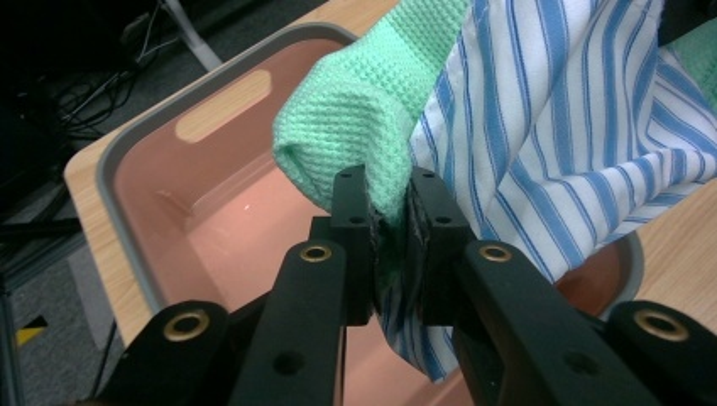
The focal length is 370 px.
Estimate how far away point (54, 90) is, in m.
1.607
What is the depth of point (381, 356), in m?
0.227
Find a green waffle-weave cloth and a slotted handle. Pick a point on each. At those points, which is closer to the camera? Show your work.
Green waffle-weave cloth: at (364, 110), depth ≈ 9.4 cm
Slotted handle: at (220, 102), depth ≈ 27.8 cm
Compare the depths: 9.4 < 27.8
Answer: green waffle-weave cloth
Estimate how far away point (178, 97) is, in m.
0.258
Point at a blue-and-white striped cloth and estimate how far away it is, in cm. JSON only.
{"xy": [560, 127], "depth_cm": 12.3}
